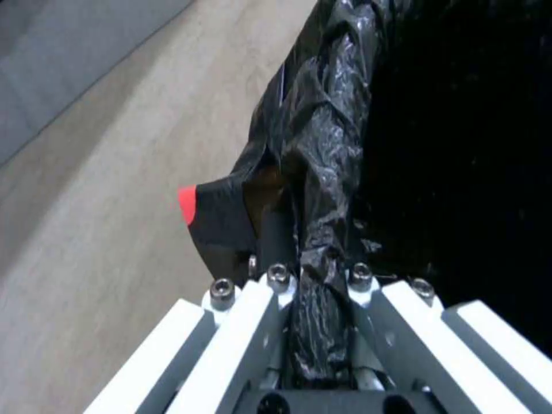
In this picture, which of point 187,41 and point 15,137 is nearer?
point 15,137

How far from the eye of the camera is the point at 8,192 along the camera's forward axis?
450 mm

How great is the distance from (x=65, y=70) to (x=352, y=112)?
57.9 centimetres

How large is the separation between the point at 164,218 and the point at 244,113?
22.8cm

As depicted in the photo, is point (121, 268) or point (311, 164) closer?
point (311, 164)

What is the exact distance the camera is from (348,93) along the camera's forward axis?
111 millimetres

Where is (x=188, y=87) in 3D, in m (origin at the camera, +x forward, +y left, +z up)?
(0.585, 0.185, 0.186)

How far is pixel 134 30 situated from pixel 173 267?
0.406m

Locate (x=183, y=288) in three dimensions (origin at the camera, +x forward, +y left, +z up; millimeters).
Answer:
(424, 142, -94)

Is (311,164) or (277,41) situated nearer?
(311,164)

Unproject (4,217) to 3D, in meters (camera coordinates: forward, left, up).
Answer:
(0.433, 0.426, -0.013)

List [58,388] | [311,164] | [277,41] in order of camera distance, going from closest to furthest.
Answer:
1. [311,164]
2. [58,388]
3. [277,41]

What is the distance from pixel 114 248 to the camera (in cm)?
43.3

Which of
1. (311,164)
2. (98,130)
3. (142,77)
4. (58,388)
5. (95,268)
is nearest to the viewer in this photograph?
(311,164)

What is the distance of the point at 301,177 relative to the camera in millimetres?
110

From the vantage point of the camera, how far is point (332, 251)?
96 mm

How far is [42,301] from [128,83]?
13.38 inches

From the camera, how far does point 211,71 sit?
0.612m

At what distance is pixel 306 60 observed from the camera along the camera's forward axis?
123 millimetres

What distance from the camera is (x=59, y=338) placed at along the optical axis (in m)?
0.379

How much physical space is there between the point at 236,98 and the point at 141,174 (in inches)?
8.77

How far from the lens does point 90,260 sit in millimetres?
423

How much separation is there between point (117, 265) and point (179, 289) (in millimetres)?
98
